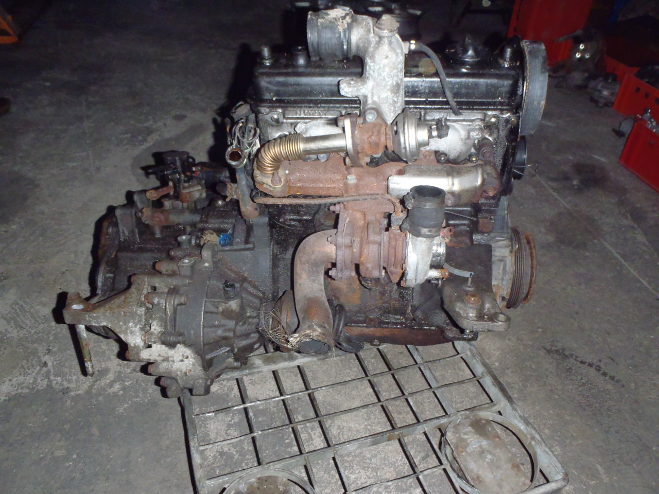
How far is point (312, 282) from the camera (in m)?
0.776
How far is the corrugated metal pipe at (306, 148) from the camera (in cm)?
72.7
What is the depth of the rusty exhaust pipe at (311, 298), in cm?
80.9
